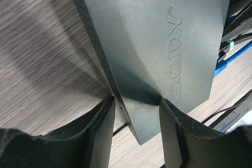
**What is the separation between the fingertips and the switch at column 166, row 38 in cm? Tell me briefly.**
6.2 cm from the fingertips.

